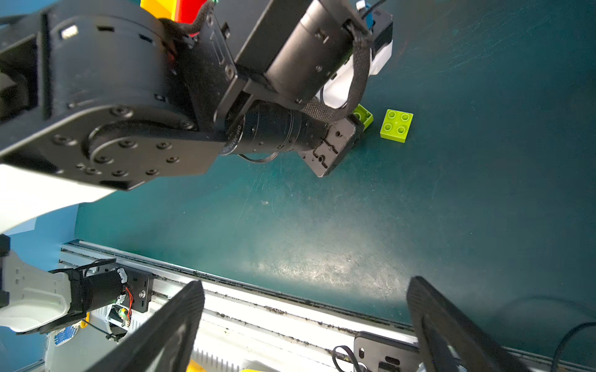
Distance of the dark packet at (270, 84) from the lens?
No dark packet in view, so I can't say.

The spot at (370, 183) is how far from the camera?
28.9 centimeters

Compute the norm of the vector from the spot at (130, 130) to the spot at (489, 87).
35.4 centimeters

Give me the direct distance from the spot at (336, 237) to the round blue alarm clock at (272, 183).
I can't see the round blue alarm clock here.

